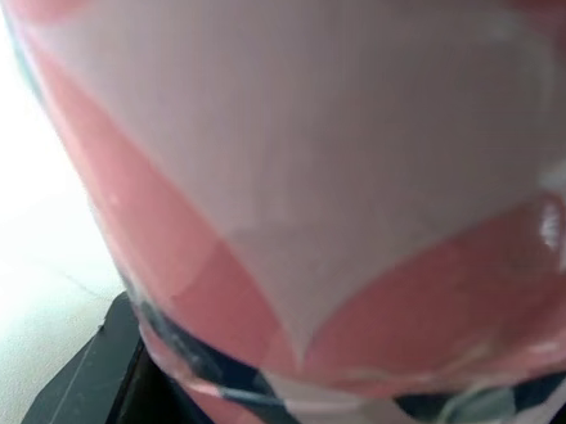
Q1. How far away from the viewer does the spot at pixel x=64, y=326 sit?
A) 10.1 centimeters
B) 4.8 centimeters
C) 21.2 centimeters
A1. A

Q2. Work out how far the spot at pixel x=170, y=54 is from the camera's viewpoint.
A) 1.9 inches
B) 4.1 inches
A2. A

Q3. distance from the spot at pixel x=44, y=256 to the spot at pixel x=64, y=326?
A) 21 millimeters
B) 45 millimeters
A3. A

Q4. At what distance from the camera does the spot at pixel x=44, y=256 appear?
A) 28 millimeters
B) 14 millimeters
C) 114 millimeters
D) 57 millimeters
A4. C

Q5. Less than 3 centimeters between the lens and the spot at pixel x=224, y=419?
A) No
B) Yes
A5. A

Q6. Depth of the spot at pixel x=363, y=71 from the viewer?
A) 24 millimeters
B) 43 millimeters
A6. B

